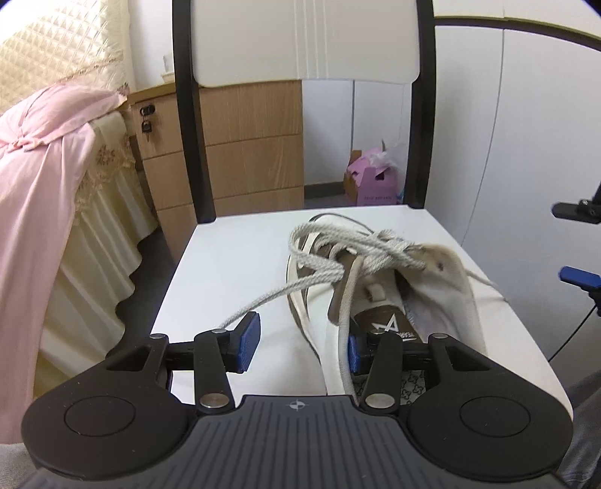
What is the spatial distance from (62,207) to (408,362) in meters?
0.539

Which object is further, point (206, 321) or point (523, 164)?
point (523, 164)

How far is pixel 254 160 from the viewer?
663 mm

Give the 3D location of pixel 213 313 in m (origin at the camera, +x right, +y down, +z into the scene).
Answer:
(-0.078, 0.057, 0.254)

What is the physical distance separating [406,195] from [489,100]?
0.303 metres

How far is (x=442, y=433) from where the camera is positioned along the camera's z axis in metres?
0.045

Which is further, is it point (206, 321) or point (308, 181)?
point (308, 181)

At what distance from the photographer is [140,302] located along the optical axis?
634mm

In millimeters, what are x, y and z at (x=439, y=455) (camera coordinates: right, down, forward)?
(28, 40, 39)

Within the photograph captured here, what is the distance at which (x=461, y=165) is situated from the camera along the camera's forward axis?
55.2 cm

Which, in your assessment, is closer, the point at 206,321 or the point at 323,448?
the point at 323,448

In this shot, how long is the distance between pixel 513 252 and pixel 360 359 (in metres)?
0.542

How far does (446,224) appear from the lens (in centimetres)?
65.4

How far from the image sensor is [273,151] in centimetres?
66.0

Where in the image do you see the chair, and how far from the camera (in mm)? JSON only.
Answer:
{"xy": [233, 263], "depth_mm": 310}

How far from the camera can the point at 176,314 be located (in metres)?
0.251

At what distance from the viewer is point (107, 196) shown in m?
0.583

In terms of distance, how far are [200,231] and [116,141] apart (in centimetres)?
53.9

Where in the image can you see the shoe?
(379, 286)
